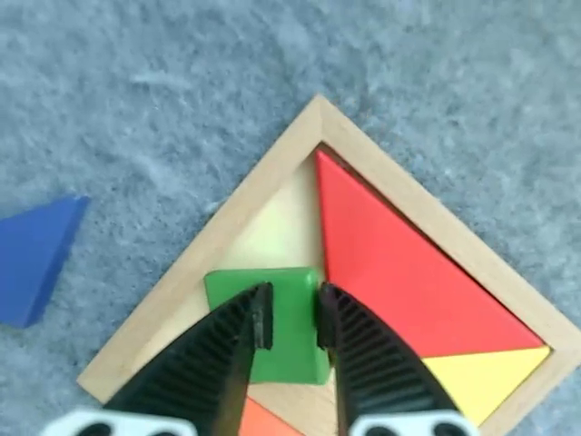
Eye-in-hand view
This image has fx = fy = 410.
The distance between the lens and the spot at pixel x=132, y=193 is 131 millimeters.
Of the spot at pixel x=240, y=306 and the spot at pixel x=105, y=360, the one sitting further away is the spot at pixel x=105, y=360.
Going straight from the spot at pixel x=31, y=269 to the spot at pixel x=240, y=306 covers 69 millimeters.
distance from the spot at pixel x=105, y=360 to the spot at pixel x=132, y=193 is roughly 54 millimeters
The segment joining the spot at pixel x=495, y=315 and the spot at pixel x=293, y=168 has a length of 79 millimeters.
